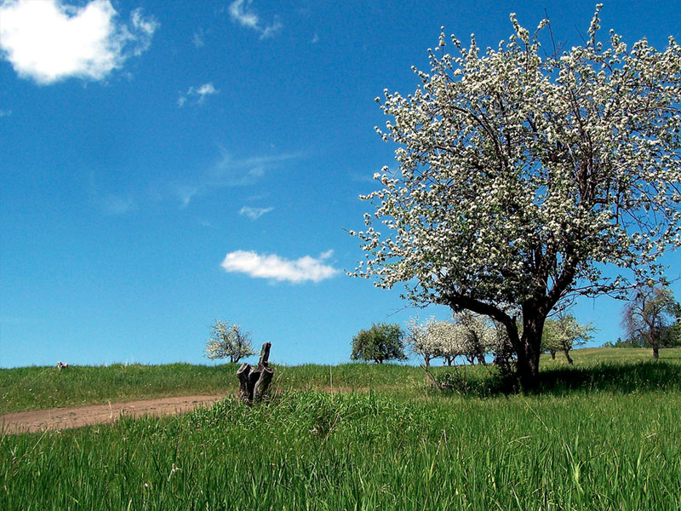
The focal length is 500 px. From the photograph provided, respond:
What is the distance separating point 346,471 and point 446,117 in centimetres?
1538

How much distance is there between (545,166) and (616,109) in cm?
311

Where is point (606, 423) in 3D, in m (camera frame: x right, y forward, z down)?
(4.77, 9.04, 3.01)

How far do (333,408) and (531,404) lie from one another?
5562 mm

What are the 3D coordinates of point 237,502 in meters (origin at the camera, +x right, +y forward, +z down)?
(-0.84, 4.14, 2.02)

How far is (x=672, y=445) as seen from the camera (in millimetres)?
6410

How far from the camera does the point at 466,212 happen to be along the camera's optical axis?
16.3 metres

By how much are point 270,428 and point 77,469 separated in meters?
4.12

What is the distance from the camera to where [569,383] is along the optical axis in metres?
19.1

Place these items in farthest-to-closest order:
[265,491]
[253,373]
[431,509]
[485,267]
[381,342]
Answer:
[381,342]
[485,267]
[253,373]
[265,491]
[431,509]

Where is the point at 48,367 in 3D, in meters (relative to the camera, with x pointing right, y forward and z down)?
(-16.05, 27.69, 6.15)

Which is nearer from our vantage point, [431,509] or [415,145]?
[431,509]

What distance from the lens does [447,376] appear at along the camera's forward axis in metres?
19.0

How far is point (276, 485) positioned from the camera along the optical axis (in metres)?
4.77

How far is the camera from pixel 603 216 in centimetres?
1571

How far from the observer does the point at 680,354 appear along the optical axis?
2395 inches

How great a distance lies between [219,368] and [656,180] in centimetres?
2184

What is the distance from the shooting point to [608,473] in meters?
4.76

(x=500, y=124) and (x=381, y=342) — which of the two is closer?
(x=500, y=124)

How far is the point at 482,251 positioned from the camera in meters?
15.9

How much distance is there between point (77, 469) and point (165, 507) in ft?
8.40

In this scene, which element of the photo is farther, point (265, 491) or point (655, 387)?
point (655, 387)

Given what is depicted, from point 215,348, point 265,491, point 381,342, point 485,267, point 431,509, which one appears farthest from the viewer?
point 381,342
